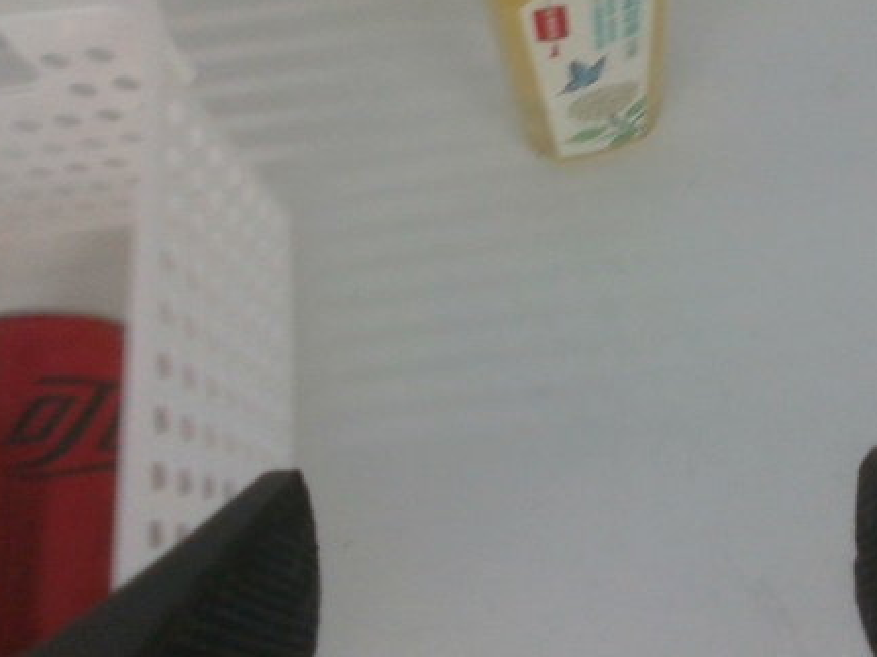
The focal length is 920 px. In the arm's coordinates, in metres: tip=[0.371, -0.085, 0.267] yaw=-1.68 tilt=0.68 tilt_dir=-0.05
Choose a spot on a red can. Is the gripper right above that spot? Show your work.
Red can: at (35, 474)
Spot straight below the gripper: (616, 570)
Error right in the picture ≈ -0.182 m
Error up in the picture ≈ 0.032 m
Picture right, in the arm's axes = (cos(yaw), sin(yaw)) = (cos(-1.68), sin(-1.68)) = (-0.109, -0.994)
Picture up, in the arm's axes = (-sin(yaw), cos(yaw)) = (0.994, -0.109)
Move = error right · picture right + error up · picture up = -0.182 · (-0.109, -0.994) + 0.032 · (0.994, -0.109) = (0.052, 0.177) m
New position = tip + move = (0.371, -0.085) + (0.052, 0.177) = (0.423, 0.092) m
Distance to move = √(0.052² + 0.177²) = 0.184 m
Lined up (within 0.02 m)? 0.184 ≥ 0.02, so no
